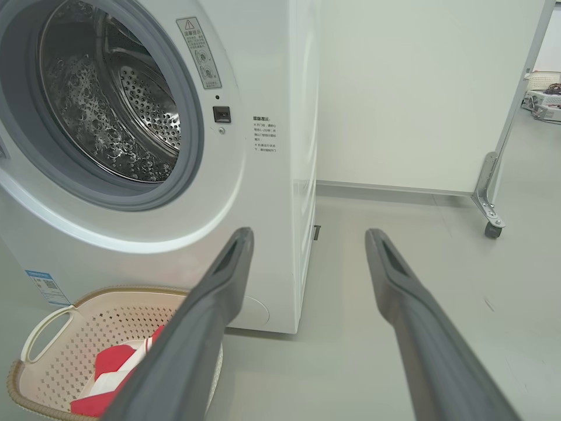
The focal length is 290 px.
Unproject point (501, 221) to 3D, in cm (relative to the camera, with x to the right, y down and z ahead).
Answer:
(66.7, 3.5, 82.8)

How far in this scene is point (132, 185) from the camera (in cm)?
49.3

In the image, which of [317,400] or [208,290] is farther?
[317,400]

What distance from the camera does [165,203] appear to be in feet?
1.485

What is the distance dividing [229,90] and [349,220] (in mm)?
687

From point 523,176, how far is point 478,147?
0.569 m

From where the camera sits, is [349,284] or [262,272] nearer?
[262,272]

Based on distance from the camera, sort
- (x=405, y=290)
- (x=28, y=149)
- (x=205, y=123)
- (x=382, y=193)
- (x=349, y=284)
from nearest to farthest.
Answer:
1. (x=405, y=290)
2. (x=205, y=123)
3. (x=28, y=149)
4. (x=349, y=284)
5. (x=382, y=193)

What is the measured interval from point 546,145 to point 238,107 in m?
1.990

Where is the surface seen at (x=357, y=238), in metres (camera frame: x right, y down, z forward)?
(0.231, 0.085, 0.856)

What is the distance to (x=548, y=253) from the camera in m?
0.771

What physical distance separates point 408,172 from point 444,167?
115 millimetres

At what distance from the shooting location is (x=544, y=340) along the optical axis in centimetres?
55.0

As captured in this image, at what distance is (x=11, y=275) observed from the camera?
0.775 m

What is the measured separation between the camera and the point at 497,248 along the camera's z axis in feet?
2.633

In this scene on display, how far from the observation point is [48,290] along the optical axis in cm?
61.1

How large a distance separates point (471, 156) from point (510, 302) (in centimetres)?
46.3

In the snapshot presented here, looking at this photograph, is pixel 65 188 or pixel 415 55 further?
pixel 415 55

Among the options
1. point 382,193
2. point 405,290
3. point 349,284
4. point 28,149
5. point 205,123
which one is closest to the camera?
point 405,290

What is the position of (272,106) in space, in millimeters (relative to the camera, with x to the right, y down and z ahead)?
(-10, -117, 324)

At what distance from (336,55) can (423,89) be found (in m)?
0.269

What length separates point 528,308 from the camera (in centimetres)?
62.0

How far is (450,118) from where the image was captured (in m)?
0.832
